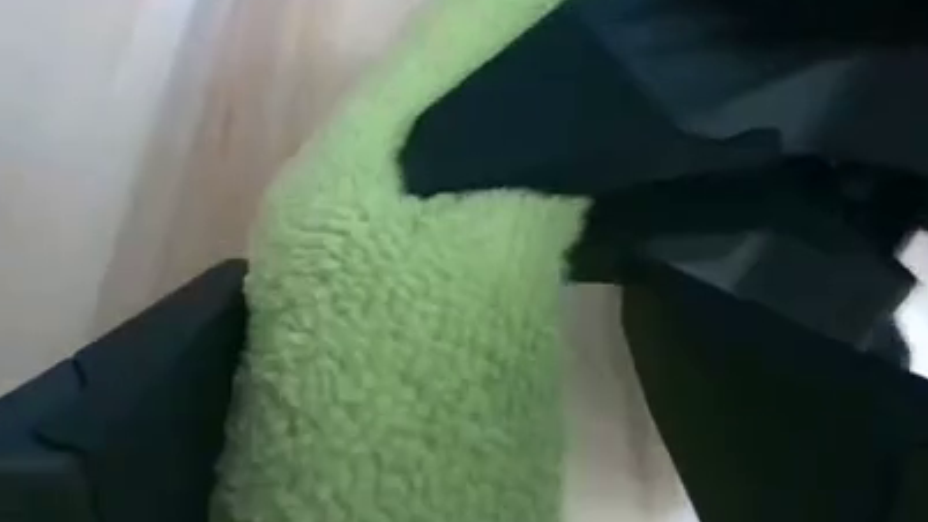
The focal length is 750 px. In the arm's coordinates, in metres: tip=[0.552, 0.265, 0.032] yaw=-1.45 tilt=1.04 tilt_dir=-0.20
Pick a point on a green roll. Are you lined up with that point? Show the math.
Green roll: at (372, 421)
Going straight down, the gripper lands at: (459, 294)
Offset right in the picture: about -0.017 m
Offset up in the picture: about -0.022 m
Picture right, in the arm's axes = (cos(yaw), sin(yaw)) = (cos(-1.45), sin(-1.45)) = (0.121, -0.993)
Picture up, in the arm's axes = (-sin(yaw), cos(yaw)) = (0.993, 0.121)
Move = offset right * picture right + offset up * picture up = -0.017 * (0.121, -0.993) + (-0.022) * (0.993, 0.121) = (-0.024, 0.014) m
Target = tip + move = (0.552, 0.265) + (-0.024, 0.014) = (0.528, 0.279) m
Length of the move = sqrt((-0.024)^2 + 0.014^2) = 0.028 m
Lined up (within 0.02 m)? 0.028 >= 0.02, so no
